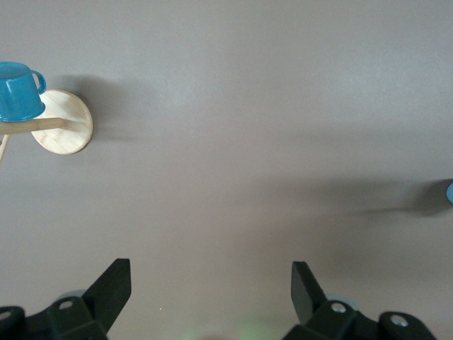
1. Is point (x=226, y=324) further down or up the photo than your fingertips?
Point (x=226, y=324) is further down in the photo.
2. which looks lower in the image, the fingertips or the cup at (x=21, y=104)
In the image, the fingertips appear lower than the cup at (x=21, y=104).
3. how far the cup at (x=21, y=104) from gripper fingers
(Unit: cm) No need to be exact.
About 43 centimetres from the cup at (x=21, y=104).
